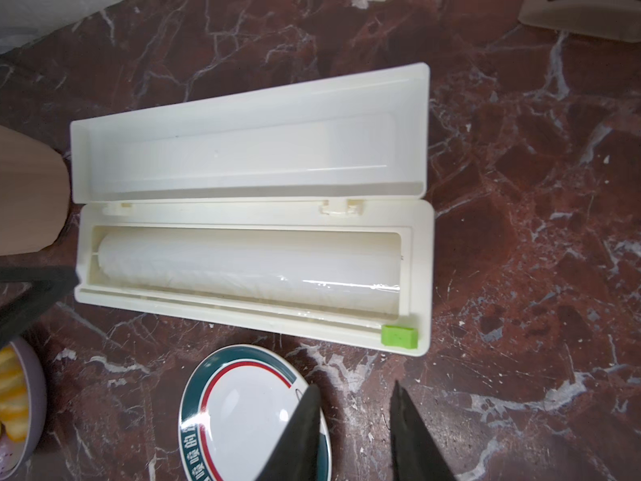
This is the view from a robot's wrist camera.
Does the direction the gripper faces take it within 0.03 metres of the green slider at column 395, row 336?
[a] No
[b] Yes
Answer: a
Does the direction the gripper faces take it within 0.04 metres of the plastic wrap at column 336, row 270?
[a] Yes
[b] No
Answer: a
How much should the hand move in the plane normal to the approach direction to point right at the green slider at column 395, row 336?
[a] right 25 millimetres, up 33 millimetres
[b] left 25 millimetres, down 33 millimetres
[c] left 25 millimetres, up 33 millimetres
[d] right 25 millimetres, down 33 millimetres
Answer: d
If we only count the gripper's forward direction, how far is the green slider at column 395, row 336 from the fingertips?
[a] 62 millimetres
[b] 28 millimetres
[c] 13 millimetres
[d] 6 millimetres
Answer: a
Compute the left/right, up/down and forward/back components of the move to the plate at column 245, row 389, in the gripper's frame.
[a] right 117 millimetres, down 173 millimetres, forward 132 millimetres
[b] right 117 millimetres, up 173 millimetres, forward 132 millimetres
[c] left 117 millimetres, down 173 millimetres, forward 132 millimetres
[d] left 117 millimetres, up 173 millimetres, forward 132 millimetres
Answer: c
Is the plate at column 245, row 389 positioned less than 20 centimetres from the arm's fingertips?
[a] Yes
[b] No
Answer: b
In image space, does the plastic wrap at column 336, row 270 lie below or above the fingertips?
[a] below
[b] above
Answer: b
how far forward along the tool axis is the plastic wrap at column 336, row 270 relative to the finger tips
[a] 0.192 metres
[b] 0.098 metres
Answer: b
